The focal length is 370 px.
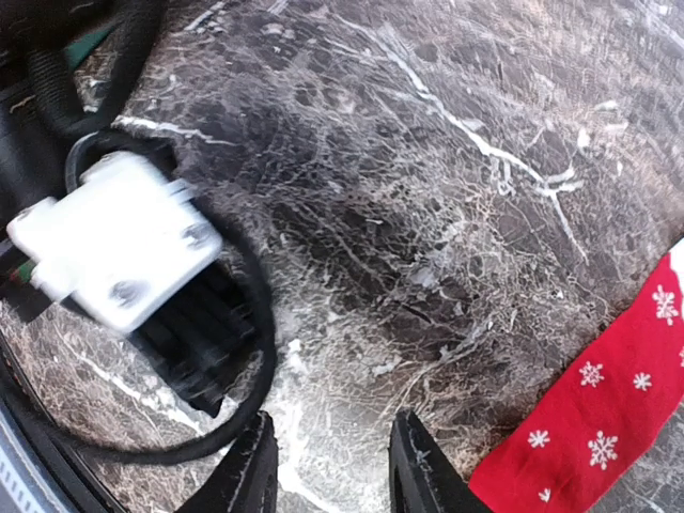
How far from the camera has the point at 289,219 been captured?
201 millimetres

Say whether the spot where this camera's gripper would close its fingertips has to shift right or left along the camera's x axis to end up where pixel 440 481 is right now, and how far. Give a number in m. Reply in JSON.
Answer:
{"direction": "right", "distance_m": 0.023}

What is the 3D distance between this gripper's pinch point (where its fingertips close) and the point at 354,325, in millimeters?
95

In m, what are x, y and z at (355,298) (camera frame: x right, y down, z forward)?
(0.012, 0.022, 0.188)

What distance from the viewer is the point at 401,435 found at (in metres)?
0.086

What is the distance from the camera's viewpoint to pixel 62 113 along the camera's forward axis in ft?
0.327

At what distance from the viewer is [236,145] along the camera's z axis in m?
0.214

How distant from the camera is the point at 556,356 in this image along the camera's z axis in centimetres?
16.7

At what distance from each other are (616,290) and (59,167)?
27.5 centimetres

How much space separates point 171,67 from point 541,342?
1.014 feet

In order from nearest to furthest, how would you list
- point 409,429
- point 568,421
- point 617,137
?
point 409,429
point 568,421
point 617,137

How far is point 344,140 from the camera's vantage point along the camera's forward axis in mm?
205

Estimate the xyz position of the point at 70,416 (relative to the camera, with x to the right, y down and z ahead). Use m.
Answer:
(-0.189, 0.115, 0.200)

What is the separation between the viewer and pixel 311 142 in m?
0.207

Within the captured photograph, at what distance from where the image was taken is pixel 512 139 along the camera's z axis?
0.627ft

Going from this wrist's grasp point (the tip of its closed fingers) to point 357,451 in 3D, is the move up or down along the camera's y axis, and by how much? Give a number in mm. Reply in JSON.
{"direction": "down", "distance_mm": 51}

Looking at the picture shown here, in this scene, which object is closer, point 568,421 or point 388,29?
point 568,421

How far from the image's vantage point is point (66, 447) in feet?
0.645

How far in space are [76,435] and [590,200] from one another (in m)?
0.374

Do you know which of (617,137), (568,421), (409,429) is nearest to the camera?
(409,429)

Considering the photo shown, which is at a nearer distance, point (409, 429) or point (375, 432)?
point (409, 429)

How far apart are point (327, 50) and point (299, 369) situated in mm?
200

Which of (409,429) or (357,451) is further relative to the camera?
(357,451)

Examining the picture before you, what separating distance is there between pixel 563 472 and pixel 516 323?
0.091m

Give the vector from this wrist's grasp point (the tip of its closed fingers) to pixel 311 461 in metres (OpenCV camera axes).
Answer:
(-0.011, 0.058, 0.083)

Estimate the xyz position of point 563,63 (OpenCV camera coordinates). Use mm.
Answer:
(161, -134, 195)

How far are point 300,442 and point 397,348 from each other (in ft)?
0.238
